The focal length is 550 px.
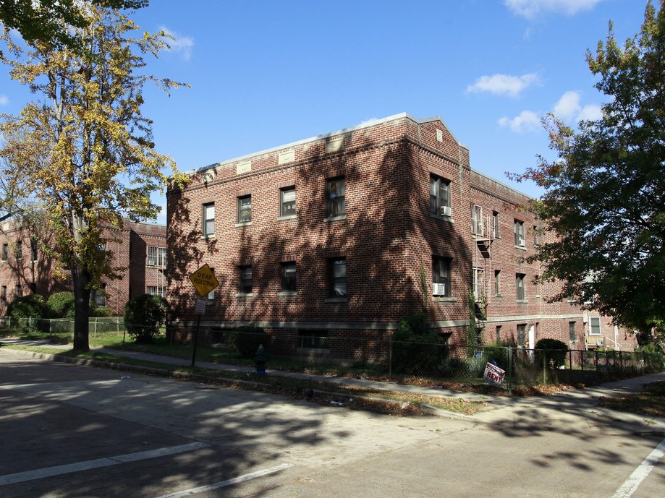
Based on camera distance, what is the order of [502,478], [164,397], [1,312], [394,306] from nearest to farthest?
1. [502,478]
2. [164,397]
3. [394,306]
4. [1,312]

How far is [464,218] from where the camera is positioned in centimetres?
2245

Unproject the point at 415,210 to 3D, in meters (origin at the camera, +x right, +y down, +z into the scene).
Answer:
(2.80, -1.30, 18.93)

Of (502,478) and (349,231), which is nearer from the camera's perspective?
(502,478)

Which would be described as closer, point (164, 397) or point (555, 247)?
point (164, 397)

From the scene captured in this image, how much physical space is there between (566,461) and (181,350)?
16441 mm

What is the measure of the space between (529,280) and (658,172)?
18300 mm

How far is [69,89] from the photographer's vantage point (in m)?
21.2

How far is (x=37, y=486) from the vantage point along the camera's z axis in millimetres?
5743

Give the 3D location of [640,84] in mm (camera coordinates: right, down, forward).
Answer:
(7523, -4018, 13964)

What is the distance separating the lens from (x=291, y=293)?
69.0 ft

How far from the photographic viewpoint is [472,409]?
11689mm

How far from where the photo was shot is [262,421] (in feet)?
32.7

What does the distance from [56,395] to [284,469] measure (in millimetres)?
7009

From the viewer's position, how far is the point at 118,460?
6864mm

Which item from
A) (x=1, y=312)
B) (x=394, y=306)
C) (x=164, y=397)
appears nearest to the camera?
(x=164, y=397)

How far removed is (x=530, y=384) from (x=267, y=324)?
10227 millimetres

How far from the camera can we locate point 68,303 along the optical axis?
34560 millimetres

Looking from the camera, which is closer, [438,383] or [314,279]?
[438,383]

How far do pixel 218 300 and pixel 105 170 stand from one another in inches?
281

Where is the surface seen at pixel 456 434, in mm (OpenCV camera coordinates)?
(2167, 3258, 9853)

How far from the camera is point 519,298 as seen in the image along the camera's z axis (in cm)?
2907

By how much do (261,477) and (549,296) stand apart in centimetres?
2872
